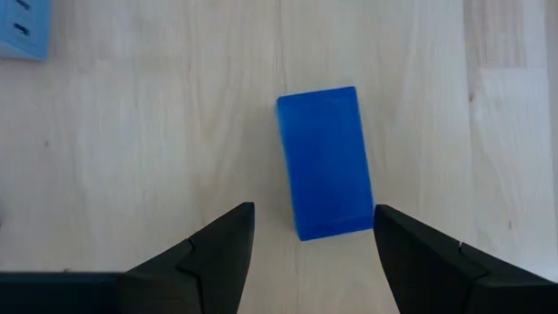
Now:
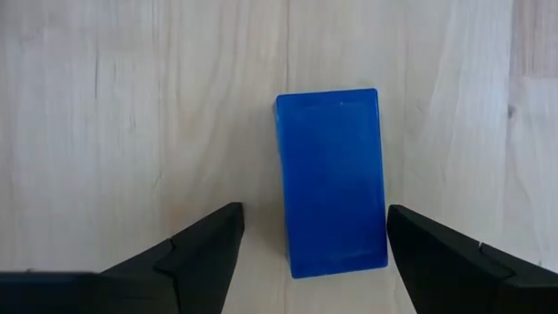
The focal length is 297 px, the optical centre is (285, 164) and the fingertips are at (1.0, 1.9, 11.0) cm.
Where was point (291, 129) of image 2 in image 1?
[291, 126]
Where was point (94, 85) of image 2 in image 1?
[135, 102]
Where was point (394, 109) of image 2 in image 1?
[373, 99]
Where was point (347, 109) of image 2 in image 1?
[333, 106]
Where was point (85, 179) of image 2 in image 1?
[132, 180]
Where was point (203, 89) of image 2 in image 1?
[218, 97]
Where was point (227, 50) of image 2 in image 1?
[236, 63]
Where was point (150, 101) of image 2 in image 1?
[178, 112]
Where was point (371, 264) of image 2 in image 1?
[361, 226]
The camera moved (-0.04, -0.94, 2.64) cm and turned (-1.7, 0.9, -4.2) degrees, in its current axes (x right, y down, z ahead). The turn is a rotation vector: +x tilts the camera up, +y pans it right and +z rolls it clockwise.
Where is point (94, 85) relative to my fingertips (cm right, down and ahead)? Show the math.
In image 1: (135, 102)
Lens distortion: small
Corrected for the turn = (135, 102) rotated by (1.7, -0.9, 4.2) degrees = (133, 81)
Parallax in x = 133 - 94 = 39 px
Pixels from centre = 133 - 285 = -152 px
Depth = (focal length * move right - pixels from centre * move ahead) / parallax = (297 * (-0.04) - (-152) * 2.64) / 39 = (-11.88 - (-401.28)) / 39 = 389.4 / 39 = 10.0 cm
Right of the camera = (x - centre x) * depth / focal length = (94 - 285) * 10.0 / 297 = -6.4 cm
Down from the camera = (y - centre y) * depth / focal length = (85 - 164) * 10.0 / 297 = -2.7 cm
Offset = (right, down, depth) - fingertips = (-6.4, -2.7, 10.0) - (1.0, 1.9, 11.0) = (-7.4, -4.6, -1.0) cm
Is that point where the fingertips would close? no
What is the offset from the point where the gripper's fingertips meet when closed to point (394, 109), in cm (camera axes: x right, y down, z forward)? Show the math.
In image 1: (373, 99)
Lens distortion: small
Corrected for the turn = (373, 99) rotated by (1.7, -0.9, 4.2) degrees = (373, 97)
Parallax in x = 373 - 394 = -21 px
Pixels from centre = 373 - 285 = 88 px
Depth = (focal length * move right - pixels from centre * move ahead) / parallax = (297 * (-0.04) - 88 * 2.64) / (-21) = (-11.88 - 232.32) / (-21) = -244.2 / (-21) = 11.6 cm
Right of the camera = (x - centre x) * depth / focal length = (394 - 285) * 11.6 / 297 = 4.3 cm
Down from the camera = (y - centre y) * depth / focal length = (109 - 164) * 11.6 / 297 = -2.1 cm
Offset = (right, down, depth) - fingertips = (4.3, -2.1, 11.6) - (1.0, 1.9, 11.0) = (3.3, -4.0, 0.6) cm
Is that point where the fingertips would close? no
